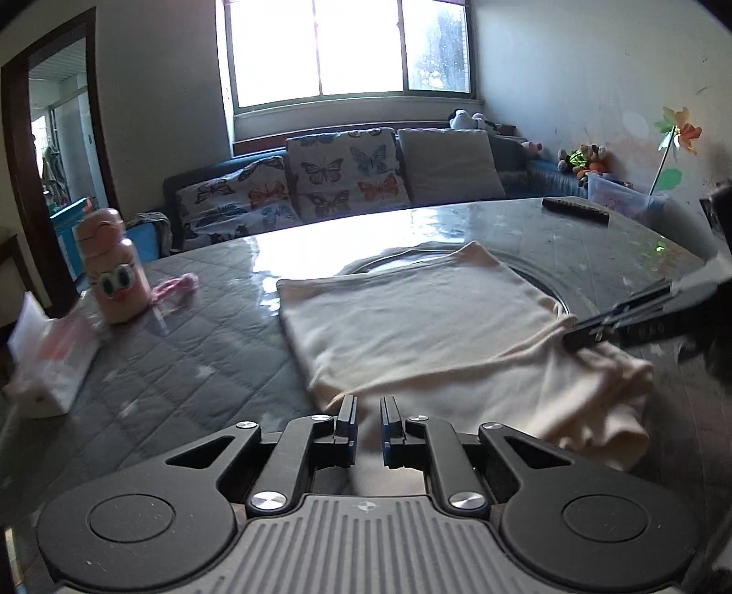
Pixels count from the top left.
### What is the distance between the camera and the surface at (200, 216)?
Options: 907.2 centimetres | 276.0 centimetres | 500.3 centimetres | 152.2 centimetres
152.2 centimetres

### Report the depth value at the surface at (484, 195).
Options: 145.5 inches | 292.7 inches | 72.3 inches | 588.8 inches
72.3 inches

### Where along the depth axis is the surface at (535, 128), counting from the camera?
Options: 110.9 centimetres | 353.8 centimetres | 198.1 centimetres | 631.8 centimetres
198.1 centimetres

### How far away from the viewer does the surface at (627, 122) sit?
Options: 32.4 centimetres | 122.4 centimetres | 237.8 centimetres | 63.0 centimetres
122.4 centimetres

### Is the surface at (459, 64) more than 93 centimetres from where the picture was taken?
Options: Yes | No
Yes

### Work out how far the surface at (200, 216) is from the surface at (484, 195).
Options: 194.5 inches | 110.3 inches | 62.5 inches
62.5 inches

